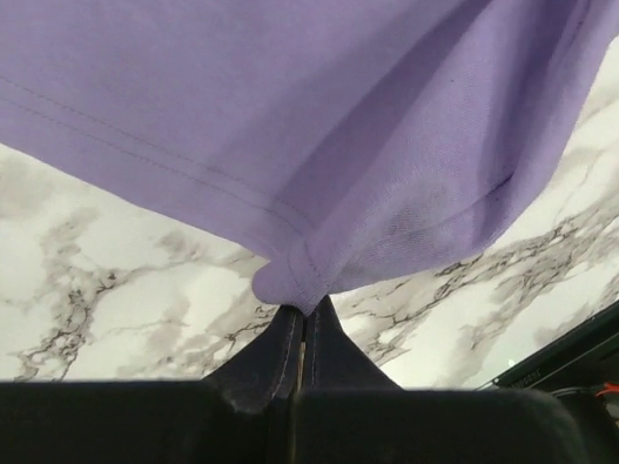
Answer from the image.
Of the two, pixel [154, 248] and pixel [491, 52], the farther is pixel [154, 248].
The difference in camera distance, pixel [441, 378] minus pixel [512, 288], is 42mm.
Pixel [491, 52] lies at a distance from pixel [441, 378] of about 196mm.
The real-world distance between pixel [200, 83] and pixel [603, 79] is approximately 150mm.
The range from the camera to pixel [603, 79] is 171mm.
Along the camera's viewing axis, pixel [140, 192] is 181mm out.
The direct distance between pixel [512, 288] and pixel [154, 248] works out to 178mm.
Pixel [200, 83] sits 160mm from the camera.
